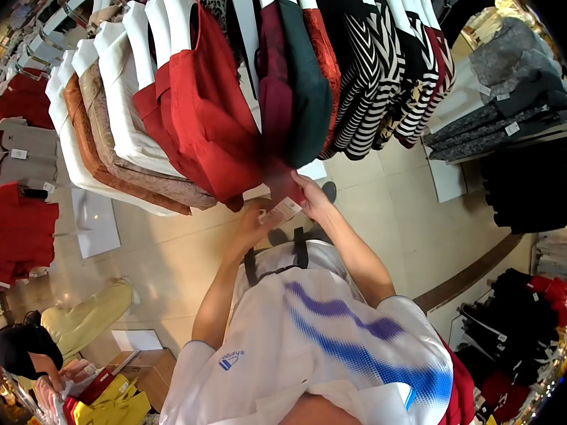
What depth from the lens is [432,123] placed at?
157.3 centimetres

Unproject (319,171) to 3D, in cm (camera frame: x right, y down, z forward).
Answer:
(23.5, -26.7, 138.6)

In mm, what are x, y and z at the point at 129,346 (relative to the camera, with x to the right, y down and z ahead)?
(-1418, 1250, 1351)

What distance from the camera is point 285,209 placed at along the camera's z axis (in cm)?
46.5

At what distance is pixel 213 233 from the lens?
1.173 m

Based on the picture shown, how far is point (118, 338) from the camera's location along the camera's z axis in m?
1.346

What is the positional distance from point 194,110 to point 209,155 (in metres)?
0.063

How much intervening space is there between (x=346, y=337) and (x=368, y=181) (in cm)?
144.2

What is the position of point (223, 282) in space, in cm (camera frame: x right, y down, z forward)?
(-11.8, 13.9, 40.5)

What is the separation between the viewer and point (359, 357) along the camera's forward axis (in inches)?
7.83

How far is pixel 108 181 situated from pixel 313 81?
39.2 cm

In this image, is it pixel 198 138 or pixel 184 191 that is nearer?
pixel 198 138

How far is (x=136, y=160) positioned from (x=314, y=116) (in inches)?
11.08

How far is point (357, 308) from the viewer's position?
12.98 inches

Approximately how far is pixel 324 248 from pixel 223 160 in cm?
40.6

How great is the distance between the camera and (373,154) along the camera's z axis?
4.867ft

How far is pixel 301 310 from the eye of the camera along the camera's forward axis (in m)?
0.318

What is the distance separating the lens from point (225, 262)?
1.355ft

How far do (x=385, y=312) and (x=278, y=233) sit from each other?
105.9 centimetres
